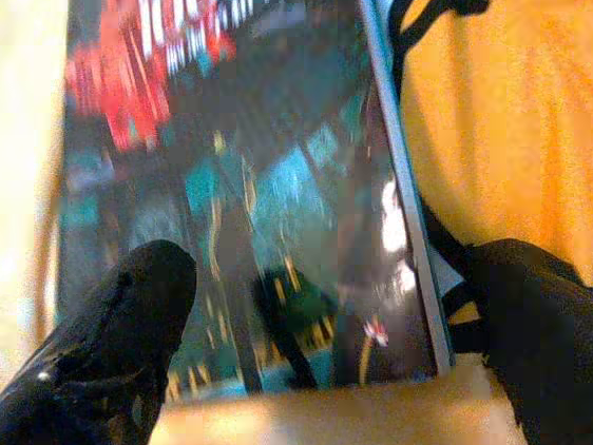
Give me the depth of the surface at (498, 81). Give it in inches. 4.0
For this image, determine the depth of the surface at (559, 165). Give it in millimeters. 94
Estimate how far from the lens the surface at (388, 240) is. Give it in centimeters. 9.9
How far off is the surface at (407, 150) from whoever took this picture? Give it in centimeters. 10.1
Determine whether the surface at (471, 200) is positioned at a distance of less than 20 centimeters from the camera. Yes.
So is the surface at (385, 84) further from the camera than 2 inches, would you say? Yes.
